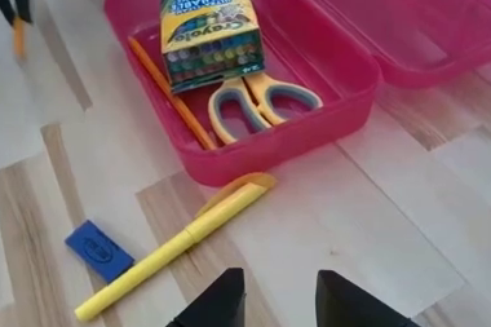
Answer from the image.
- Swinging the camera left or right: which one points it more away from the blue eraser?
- right
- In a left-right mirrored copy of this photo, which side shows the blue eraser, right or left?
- right
